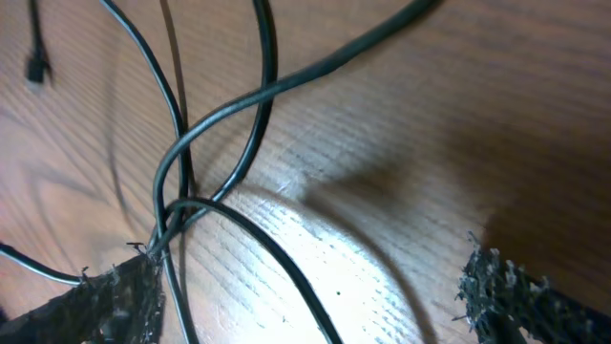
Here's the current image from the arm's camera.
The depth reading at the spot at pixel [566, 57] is 8.6 centimetres.
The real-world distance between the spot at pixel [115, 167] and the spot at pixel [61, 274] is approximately 9.7 centimetres.
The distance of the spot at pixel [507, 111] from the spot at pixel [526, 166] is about 1.8 centimetres.
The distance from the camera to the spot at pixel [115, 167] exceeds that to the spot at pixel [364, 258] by 7.0 centimetres.
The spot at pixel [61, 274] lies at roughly 21.7 centimetres from the camera.
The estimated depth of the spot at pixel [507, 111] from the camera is 9.4 centimetres.
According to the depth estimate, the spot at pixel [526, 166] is 9.3 centimetres from the camera.
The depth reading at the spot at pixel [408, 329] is 11.5 centimetres.
